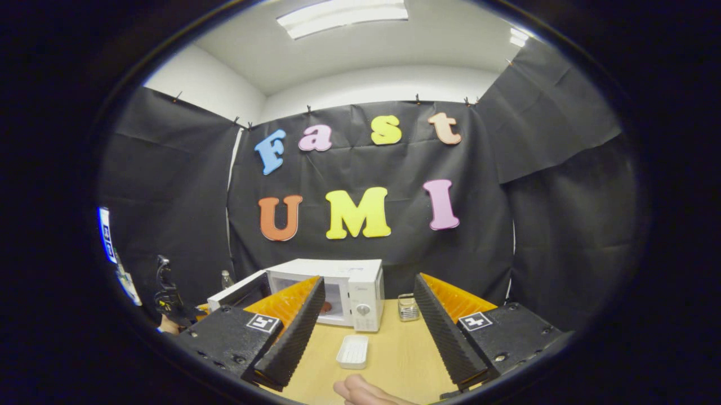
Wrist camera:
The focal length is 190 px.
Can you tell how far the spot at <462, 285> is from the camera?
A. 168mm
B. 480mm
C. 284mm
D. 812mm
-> D
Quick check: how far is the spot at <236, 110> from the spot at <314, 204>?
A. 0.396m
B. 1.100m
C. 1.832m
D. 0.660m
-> C
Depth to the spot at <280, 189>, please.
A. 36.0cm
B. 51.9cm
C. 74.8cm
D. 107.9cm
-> D
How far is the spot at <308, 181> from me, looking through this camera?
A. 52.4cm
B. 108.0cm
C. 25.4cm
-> B
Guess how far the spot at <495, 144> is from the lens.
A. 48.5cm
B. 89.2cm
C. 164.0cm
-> B
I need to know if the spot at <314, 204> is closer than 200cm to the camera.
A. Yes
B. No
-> A
